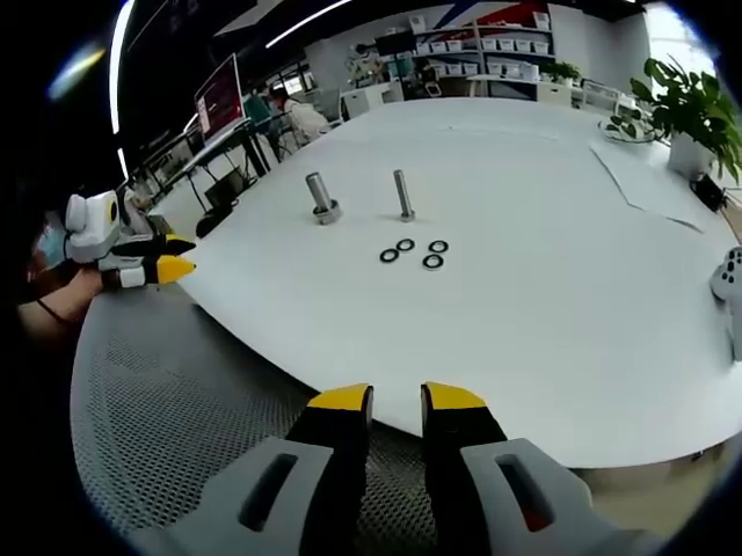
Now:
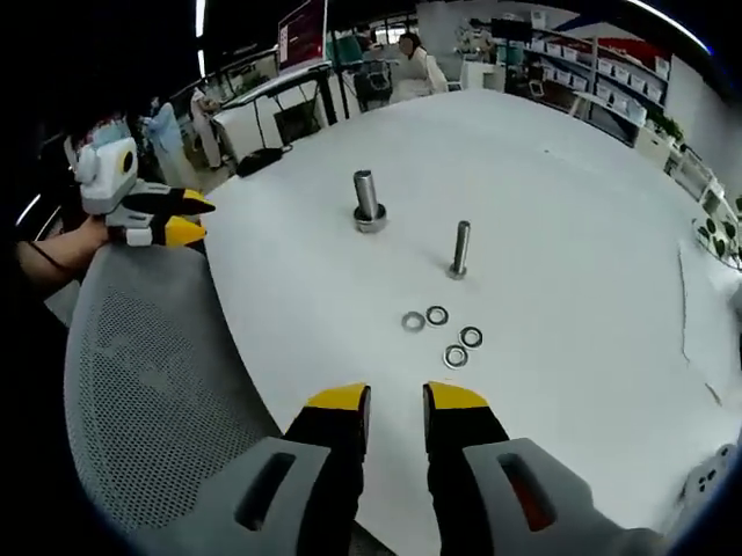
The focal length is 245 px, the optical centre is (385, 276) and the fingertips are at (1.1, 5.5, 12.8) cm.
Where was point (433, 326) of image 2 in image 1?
[405, 252]
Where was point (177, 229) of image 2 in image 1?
[169, 265]
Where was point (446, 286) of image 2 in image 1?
[404, 227]
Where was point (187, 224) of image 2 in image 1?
[176, 259]
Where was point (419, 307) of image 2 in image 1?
[390, 245]
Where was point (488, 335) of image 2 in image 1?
[451, 241]
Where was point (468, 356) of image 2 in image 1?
[443, 258]
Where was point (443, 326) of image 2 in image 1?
[413, 249]
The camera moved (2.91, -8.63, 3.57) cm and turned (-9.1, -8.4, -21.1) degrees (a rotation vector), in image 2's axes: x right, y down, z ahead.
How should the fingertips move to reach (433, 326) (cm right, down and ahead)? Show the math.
Match in image 1: (405, 252)
Lens distortion: small
Corrected for the turn = (405, 252) rotated by (9.1, 8.4, 21.1) degrees = (457, 228)
Disparity in y = 228 - 326 = -98 px
Pixels from centre = 228 - 276 = -48 px
Depth = (focal length · move down - pixels from centre · move ahead) / disparity = (245 · (-8.63) - (-48) · 3.57) / (-98) = (-2114.35 - (-171.36)) / (-98) = -1942.99 / (-98) = 19.8 cm
Right of the camera ≈ 3.9 cm
Down from the camera ≈ 4.2 cm
Offset = (right, down, depth) - fingertips = (3.9, 4.2, 19.8) - (1.1, 5.5, 12.8) = (2.8, -1.3, 7.0) cm
Would closing now pinch that exact spot? no
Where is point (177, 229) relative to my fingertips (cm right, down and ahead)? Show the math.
Match in image 1: (169, 265)
Lens distortion: too large to triangulate
Depth by eye ≈ 18.1 cm
Right of the camera ≈ -21.5 cm
Down from the camera ≈ -4.8 cm
Offset = (right, down, depth) - fingertips = (-21.5, -4.8, 18.1) - (1.1, 5.5, 12.8) = (-22.6, -10.3, 5.3) cm
Would closing now pinch that exact spot? no
